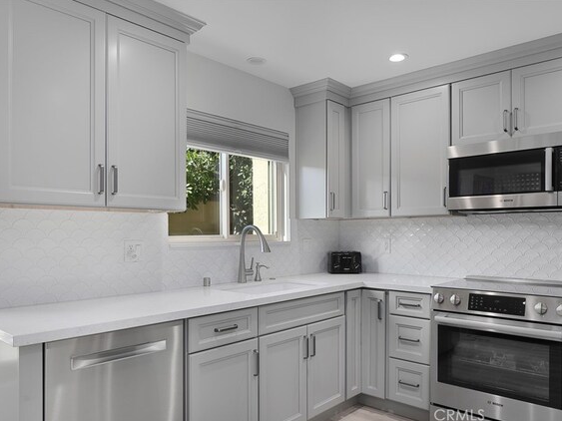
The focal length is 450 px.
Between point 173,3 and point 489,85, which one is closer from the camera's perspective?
point 173,3

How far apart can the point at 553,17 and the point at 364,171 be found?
163 cm

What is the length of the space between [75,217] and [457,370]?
2.40 metres

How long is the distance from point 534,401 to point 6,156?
290 cm

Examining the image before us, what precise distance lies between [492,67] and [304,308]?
202 centimetres

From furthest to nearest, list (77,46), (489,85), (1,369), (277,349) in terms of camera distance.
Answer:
1. (489,85)
2. (277,349)
3. (77,46)
4. (1,369)

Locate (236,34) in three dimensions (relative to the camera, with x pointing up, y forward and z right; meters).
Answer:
(1.03, 2.67, -0.26)

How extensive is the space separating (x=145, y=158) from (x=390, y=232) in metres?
2.26

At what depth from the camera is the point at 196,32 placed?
260cm

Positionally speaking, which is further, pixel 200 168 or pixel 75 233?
pixel 200 168

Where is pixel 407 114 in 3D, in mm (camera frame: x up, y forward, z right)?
(730, 3437, 961)

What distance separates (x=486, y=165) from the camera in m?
2.97

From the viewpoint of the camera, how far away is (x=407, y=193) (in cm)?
341

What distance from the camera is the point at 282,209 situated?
3.72 m

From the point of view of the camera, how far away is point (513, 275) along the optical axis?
317 centimetres

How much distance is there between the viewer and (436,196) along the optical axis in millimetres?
3260

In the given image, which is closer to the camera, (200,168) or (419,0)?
(419,0)

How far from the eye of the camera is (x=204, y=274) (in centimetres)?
297

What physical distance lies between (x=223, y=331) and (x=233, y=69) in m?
1.88

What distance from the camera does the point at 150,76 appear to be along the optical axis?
91.5 inches

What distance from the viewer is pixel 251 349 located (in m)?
2.39

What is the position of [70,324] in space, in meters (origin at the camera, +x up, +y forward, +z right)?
(-0.43, 1.72, -0.80)

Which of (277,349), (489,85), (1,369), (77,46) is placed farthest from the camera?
(489,85)
